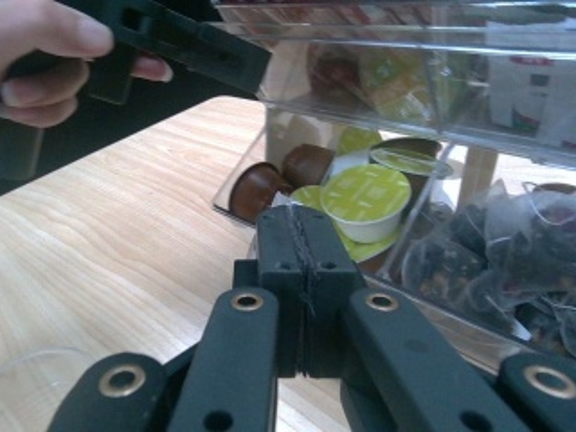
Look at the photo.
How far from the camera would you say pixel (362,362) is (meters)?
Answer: 0.072 m
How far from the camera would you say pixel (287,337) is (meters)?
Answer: 0.082 m
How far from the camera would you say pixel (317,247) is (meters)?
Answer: 0.089 m
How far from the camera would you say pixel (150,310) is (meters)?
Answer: 0.303 m
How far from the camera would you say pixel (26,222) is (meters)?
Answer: 0.423 m
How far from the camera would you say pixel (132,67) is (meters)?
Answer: 0.190 m
